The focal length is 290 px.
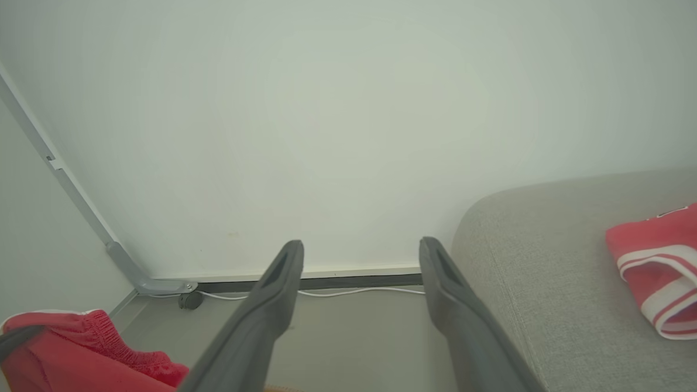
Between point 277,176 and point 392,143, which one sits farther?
point 277,176

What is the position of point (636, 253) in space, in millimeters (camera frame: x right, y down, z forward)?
(237, 46, 218)

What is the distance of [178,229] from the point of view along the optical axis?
83.6 centimetres

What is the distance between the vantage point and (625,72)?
482 millimetres

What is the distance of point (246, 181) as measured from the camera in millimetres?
718

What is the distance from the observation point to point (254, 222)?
777 mm

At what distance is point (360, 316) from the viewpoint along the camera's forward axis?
729mm

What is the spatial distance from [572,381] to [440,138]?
0.477 m

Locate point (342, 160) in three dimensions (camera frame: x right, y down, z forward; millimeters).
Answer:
(-16, -79, 652)

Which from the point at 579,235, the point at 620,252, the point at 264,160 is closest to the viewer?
the point at 620,252

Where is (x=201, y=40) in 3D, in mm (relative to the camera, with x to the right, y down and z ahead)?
(-282, -298, 574)

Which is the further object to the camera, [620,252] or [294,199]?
[294,199]

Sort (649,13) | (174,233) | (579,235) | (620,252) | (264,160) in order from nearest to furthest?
(620,252)
(579,235)
(649,13)
(264,160)
(174,233)

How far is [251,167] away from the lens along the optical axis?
2.287ft

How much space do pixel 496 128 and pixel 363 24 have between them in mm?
314

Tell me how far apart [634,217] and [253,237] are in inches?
30.77

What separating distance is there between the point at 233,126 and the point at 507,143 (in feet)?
1.901

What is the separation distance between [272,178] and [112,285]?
0.629 meters

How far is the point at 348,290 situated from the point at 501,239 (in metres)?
0.548

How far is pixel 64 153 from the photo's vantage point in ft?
2.477

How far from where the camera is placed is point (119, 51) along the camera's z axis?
0.608 meters

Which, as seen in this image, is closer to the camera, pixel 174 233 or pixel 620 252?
pixel 620 252

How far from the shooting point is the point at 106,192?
0.805 m
